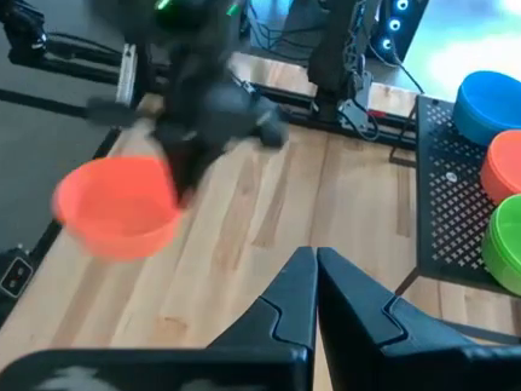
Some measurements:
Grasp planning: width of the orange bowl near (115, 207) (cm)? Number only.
11.2
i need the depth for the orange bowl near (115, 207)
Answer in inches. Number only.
15.9
